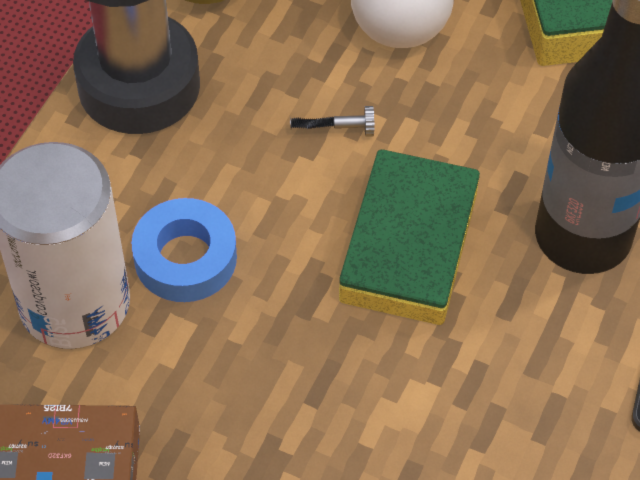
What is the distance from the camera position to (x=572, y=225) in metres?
0.973

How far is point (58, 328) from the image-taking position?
95.7cm

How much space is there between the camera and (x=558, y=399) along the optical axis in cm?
96.5

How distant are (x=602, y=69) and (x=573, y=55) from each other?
216 mm

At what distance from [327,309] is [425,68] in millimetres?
193

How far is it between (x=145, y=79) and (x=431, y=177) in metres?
0.188

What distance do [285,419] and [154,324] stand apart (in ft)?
0.327

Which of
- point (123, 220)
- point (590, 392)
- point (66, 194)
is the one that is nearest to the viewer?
point (66, 194)

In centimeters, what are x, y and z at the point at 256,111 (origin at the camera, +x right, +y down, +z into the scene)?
(-4.1, -8.2, 107.6)

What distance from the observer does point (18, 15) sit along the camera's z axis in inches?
80.03

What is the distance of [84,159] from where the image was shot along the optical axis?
0.905 metres

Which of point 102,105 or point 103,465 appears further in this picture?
point 102,105

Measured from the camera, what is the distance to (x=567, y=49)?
1083 mm

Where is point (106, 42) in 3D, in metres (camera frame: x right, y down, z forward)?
(-0.129, -0.119, 1.016)

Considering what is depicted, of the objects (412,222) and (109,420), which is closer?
(109,420)

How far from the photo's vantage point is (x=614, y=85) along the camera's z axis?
0.876 metres

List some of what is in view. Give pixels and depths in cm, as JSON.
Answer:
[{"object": "sponge", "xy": [409, 237], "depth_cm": 99.3}]

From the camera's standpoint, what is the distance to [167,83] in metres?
1.043
